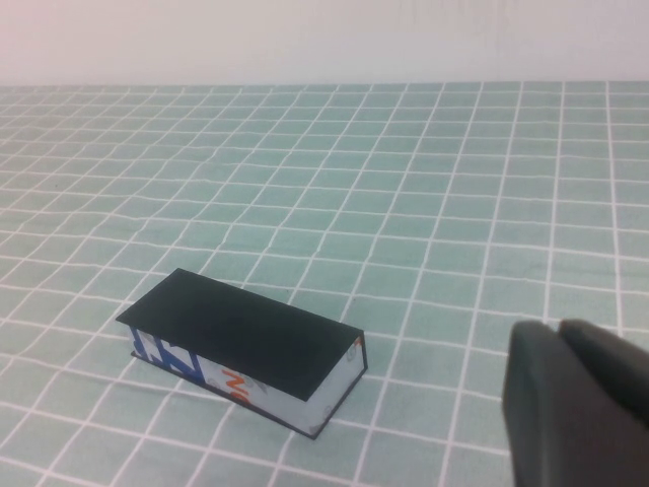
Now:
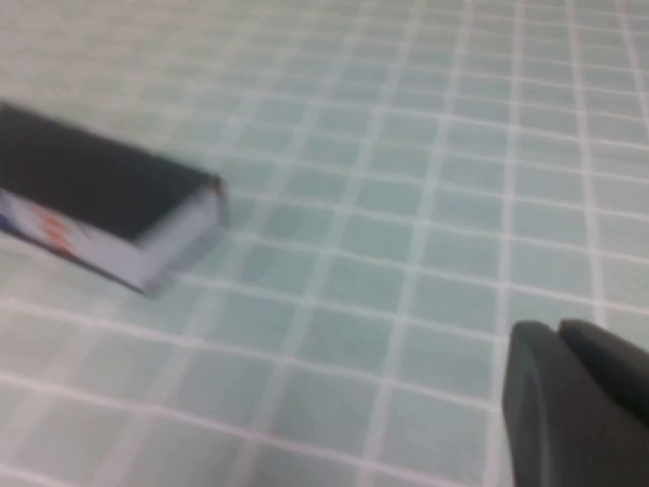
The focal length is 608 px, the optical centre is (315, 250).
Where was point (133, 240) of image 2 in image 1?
[301, 396]
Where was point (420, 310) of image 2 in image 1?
hidden
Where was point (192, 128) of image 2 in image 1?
[325, 274]
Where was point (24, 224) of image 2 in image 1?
[211, 380]
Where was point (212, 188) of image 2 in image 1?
[358, 343]
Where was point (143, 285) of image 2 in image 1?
[310, 431]
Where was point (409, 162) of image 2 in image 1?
[519, 294]
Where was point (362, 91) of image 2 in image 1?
[467, 224]
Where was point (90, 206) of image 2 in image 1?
[263, 366]
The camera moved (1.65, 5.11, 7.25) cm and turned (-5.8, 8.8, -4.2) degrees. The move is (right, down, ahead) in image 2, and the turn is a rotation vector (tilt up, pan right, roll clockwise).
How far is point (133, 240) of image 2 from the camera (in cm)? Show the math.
Same point in image 1: (301, 396)
Lens distortion: small
With the camera's turn undone = (301, 396) rotated by (5.8, -8.8, 4.2) degrees = (199, 329)
Parallax in y = 329 - 240 = 89 px
Pixels from centre = 329 - 250 = 79 px
Depth = (focal length · move down - pixels from centre · move ahead) / parallax = (608 · 5.11 - 79 · 7.25) / 89 = (3106.88 - 572.75) / 89 = 2534.13 / 89 = 28.5 cm
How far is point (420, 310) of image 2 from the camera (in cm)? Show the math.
Same point in image 1: hidden, so can't triangulate
Estimated depth ≈ 30.3 cm
